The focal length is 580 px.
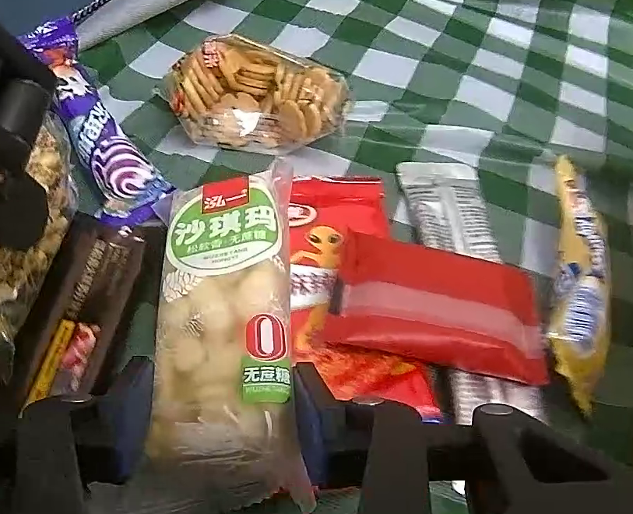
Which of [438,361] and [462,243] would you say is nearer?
[438,361]

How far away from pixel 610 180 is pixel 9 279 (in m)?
0.303

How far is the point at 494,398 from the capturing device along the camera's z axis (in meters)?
0.202

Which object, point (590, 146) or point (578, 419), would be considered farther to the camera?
point (590, 146)

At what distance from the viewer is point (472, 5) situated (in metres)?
0.428

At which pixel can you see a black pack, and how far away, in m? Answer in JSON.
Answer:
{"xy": [89, 307], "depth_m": 0.193}

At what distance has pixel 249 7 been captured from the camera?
14.98 inches

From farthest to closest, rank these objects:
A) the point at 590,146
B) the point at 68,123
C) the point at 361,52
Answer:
the point at 361,52 → the point at 590,146 → the point at 68,123

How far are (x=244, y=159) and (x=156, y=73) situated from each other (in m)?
0.097

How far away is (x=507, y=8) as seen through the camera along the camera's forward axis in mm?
430

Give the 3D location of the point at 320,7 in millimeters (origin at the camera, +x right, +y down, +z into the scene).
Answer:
(7, -176, 388)

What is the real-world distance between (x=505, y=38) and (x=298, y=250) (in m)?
0.278

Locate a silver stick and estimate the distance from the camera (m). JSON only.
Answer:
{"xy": [447, 213], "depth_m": 0.267}

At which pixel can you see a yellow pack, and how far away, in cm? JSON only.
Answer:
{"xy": [579, 276], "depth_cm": 22.6}

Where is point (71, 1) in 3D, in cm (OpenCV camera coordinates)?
(-14.4, -15.6, 30.5)

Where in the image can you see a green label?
[226, 236]

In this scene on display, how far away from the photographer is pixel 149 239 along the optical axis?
226 mm

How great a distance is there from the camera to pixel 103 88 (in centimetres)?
30.7

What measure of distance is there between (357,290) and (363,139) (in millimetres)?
117

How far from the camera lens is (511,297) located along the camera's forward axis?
8.69 inches

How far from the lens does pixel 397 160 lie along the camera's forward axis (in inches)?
11.51
